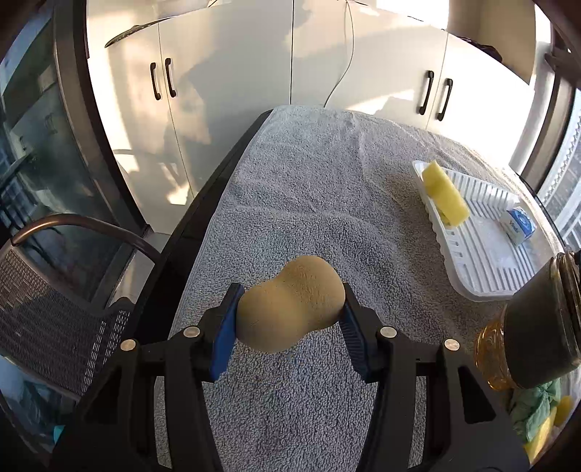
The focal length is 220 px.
Camera-to-spot at <316, 312> range, in cm? Use a full sentence.
Answer: By my estimate, the spot at <316, 312> is 10.1 cm from the camera.
Which is more close to camera, the spot at <214, 202> or the spot at <303, 394>? Use a full sentence.
Answer: Measured from the camera, the closer of the spot at <214, 202> and the spot at <303, 394> is the spot at <303, 394>.
How far is the spot at <214, 202> from the spot at <355, 333>, in cm? Use a full sentence.
Answer: The Euclidean distance from the spot at <214, 202> to the spot at <355, 333> measures 20.2 cm.
Which is farther from the spot the photo was taken from, the spot at <355, 333> or the spot at <243, 240>? Use a full sentence.
Answer: From the camera's viewpoint, the farther of the spot at <355, 333> and the spot at <243, 240> is the spot at <243, 240>.
